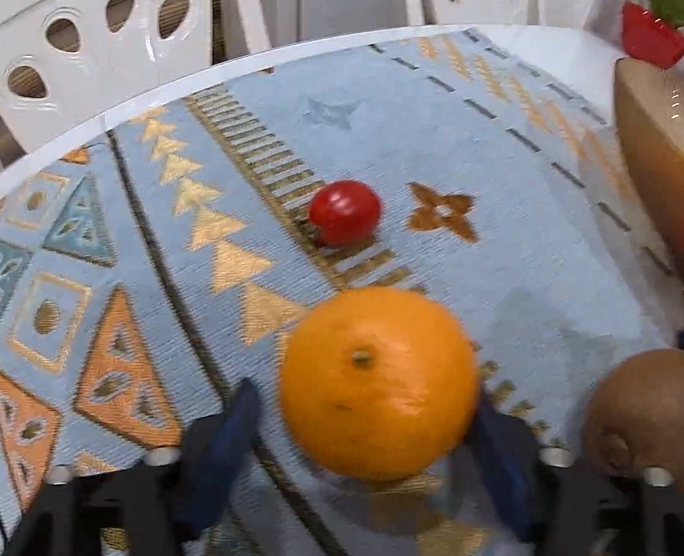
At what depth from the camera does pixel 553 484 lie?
63 millimetres

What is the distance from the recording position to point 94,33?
26.0 centimetres

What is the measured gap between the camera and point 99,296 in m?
0.14

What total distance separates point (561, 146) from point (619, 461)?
0.22 meters

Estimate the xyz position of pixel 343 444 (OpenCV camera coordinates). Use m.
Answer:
(0.000, 0.039, 0.082)

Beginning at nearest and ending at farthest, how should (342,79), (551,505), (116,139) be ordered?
(551,505) < (116,139) < (342,79)

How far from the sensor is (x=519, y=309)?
5.84 inches

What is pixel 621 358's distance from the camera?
13.6 cm

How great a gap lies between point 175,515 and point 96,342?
0.336ft

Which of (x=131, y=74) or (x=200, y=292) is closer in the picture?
(x=200, y=292)

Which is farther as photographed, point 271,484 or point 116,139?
point 116,139

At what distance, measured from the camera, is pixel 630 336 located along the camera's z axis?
142 mm

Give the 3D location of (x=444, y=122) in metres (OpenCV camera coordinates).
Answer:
(0.066, -0.102, 0.224)

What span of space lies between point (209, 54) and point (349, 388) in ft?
1.36

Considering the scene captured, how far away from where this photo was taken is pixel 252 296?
0.483 feet

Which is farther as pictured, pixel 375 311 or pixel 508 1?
pixel 508 1

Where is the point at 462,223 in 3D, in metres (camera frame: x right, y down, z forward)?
(0.058, -0.027, 0.174)

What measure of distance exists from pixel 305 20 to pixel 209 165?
2.843ft

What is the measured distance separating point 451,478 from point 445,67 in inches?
11.94

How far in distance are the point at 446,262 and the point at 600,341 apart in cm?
8.3

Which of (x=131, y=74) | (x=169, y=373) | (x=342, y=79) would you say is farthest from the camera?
(x=131, y=74)

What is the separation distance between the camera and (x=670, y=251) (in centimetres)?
15.0

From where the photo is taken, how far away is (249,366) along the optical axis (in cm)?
13.1
